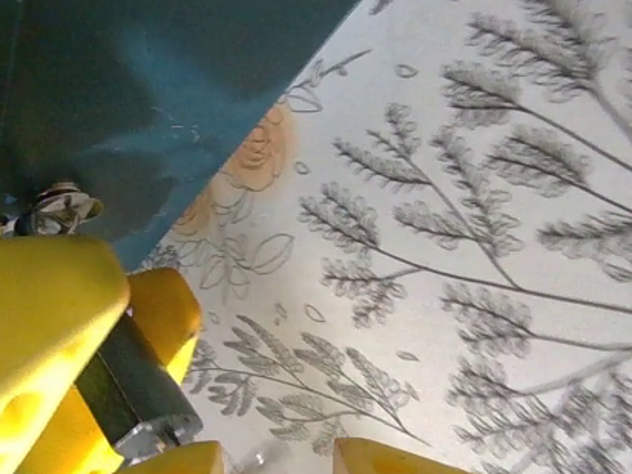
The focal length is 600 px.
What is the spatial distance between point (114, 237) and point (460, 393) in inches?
3.89

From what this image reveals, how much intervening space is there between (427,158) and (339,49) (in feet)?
0.106

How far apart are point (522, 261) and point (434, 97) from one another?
1.37 inches

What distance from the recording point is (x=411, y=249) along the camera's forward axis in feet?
0.418

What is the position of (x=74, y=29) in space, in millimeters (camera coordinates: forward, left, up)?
(83, 34, 30)

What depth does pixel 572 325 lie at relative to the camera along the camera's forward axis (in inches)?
4.15

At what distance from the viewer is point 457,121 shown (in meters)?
0.114

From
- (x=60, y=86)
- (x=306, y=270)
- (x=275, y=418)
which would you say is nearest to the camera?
(x=60, y=86)

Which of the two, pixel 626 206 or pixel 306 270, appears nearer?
pixel 626 206

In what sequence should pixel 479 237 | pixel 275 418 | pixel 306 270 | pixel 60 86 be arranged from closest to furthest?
pixel 60 86 < pixel 479 237 < pixel 306 270 < pixel 275 418

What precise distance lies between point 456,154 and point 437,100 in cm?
1.1

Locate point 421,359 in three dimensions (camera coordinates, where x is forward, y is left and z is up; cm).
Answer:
(13.1, -2.2, -2.6)

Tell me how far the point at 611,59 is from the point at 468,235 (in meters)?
0.039

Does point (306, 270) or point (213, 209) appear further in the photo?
point (213, 209)

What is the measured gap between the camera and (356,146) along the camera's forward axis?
0.133m

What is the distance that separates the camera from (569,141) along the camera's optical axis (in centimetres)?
10.0

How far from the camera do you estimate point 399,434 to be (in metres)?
0.140

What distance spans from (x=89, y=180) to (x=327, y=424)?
86 mm

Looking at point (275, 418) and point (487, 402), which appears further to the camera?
point (275, 418)

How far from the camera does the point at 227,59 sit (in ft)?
0.350

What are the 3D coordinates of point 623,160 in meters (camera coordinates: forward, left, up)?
(0.095, -0.047, 0.012)

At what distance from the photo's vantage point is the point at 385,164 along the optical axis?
5.06 inches

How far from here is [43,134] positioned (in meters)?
0.104
